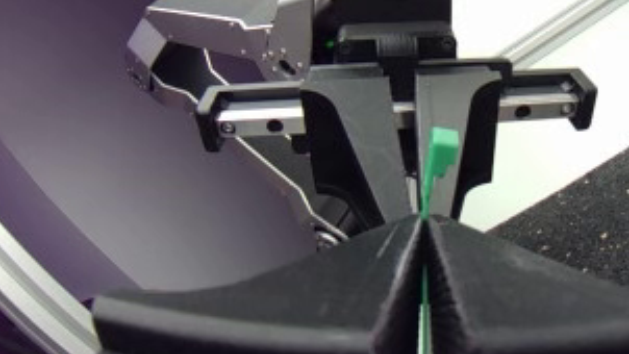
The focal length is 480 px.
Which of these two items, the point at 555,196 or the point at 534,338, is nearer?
the point at 534,338

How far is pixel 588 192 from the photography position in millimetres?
425

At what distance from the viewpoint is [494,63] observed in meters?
0.175

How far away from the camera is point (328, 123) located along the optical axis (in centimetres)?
17.0

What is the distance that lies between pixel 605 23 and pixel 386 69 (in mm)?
666

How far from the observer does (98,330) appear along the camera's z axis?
46mm

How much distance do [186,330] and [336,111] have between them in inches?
4.79

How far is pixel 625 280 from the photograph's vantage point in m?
0.325

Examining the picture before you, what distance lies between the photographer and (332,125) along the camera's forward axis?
170 millimetres

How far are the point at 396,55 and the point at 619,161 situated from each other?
0.372 metres

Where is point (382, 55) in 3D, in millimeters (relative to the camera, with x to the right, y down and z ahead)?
(25, -46, 174)

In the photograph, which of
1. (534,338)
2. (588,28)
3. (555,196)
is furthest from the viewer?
(588,28)

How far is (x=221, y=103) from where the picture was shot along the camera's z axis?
0.197m

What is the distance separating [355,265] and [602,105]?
0.574 meters

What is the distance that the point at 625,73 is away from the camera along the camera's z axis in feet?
1.693

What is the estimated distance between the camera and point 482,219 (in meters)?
0.550

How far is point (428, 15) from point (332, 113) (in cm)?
6.1

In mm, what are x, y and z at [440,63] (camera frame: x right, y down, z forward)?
(48, -44, 175)

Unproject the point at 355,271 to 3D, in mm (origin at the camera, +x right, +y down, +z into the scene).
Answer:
(5, 14, 68)

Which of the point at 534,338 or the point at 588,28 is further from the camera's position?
the point at 588,28

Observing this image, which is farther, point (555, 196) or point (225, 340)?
point (555, 196)

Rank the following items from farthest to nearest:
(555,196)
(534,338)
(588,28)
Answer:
(588,28) → (555,196) → (534,338)

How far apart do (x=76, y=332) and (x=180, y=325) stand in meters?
0.229
